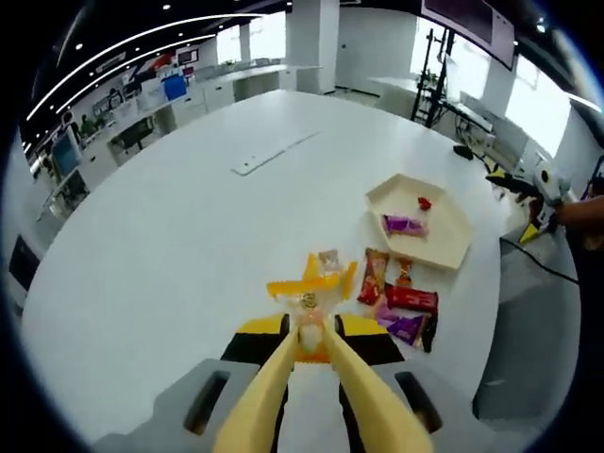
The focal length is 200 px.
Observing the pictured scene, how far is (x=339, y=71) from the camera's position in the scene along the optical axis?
12.169 ft

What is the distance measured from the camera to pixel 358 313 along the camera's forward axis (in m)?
0.230

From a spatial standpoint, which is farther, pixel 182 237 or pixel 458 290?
pixel 182 237

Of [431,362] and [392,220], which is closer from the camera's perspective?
[431,362]

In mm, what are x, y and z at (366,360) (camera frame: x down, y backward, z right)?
(50, -62, 21)

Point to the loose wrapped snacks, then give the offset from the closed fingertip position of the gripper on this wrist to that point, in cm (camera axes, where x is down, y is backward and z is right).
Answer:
(396,302), offset (4.3, -10.0, 11.2)

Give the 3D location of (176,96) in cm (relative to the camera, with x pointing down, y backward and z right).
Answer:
(-144.0, -144.2, -145.4)

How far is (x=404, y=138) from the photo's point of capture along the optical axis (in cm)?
57.5

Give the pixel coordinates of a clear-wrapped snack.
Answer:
[309,304]

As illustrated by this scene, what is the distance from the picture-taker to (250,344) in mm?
74

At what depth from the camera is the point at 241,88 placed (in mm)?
2490

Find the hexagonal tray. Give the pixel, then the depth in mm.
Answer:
(444, 247), 290 mm

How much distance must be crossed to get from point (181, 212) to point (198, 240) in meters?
0.095

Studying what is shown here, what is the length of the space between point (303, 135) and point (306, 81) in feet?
13.073

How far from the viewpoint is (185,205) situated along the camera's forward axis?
13.88 inches

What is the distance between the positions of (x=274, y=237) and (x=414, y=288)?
22.6 cm

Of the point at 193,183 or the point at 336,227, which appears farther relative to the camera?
the point at 193,183

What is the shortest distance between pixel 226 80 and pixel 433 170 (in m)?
2.533

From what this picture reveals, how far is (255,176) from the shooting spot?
407 millimetres

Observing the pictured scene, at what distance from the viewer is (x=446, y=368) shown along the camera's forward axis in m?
0.170
